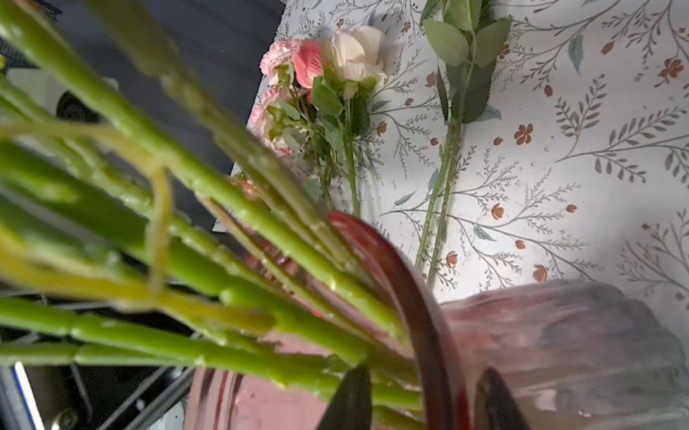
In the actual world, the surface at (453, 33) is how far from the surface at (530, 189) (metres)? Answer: 0.139 metres
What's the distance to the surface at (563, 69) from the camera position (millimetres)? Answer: Around 290 millimetres.
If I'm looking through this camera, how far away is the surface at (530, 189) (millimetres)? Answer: Looks like 296 millimetres.
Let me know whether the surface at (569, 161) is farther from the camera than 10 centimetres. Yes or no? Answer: yes
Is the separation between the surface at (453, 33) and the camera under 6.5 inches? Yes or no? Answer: no
